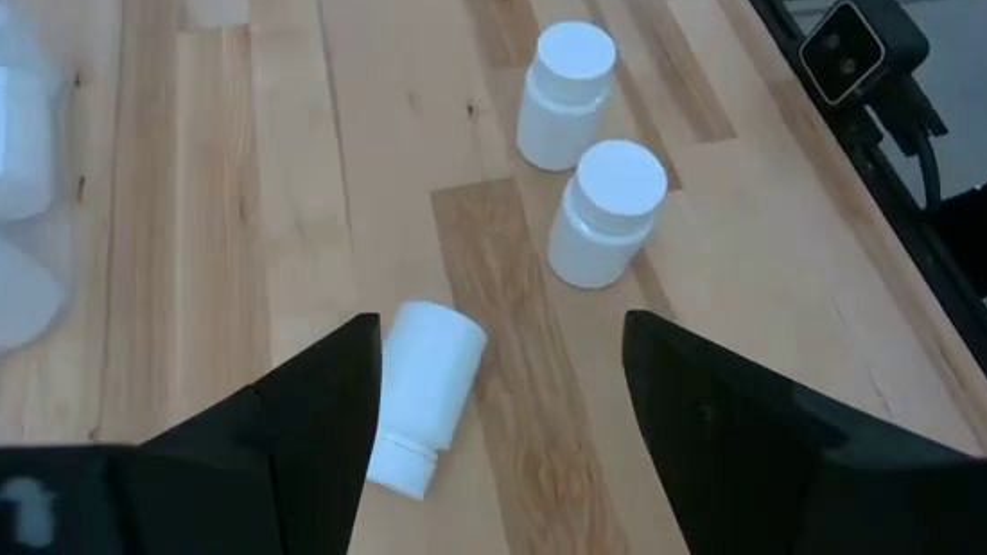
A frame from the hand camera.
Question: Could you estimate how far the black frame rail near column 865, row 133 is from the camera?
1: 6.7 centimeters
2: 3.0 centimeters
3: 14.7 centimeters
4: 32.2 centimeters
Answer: 4: 32.2 centimeters

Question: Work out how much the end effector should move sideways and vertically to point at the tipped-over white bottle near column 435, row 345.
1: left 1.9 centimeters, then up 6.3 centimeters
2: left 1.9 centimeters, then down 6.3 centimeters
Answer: 2: left 1.9 centimeters, then down 6.3 centimeters

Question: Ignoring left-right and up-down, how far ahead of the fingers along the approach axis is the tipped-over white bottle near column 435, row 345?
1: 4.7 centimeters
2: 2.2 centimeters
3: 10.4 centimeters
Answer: 3: 10.4 centimeters

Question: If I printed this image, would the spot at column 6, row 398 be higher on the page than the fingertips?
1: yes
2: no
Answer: 2: no

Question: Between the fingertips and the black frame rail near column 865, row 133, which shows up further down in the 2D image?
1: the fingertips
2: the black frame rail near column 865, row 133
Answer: 1: the fingertips

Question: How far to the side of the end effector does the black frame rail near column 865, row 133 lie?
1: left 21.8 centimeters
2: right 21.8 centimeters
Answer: 2: right 21.8 centimeters

